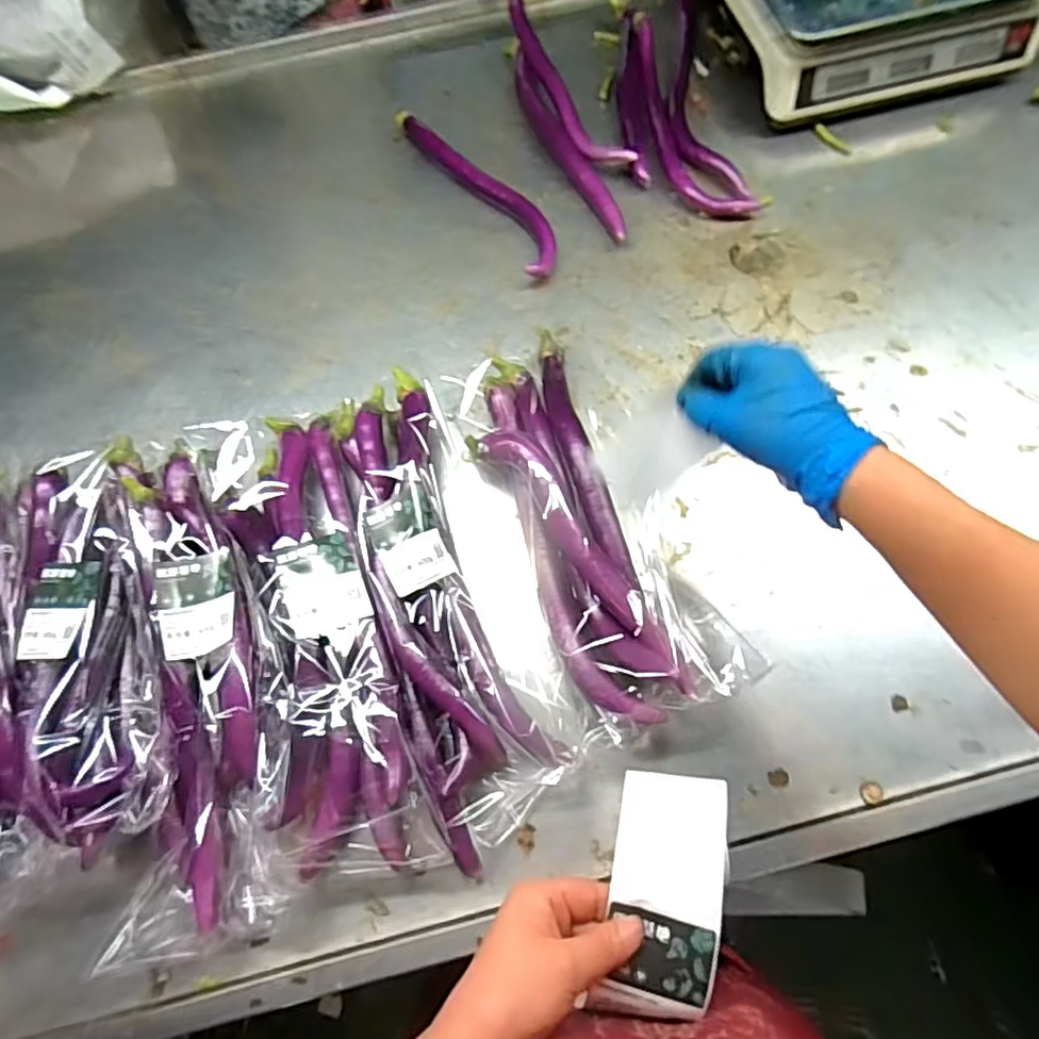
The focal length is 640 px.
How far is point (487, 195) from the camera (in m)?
0.739
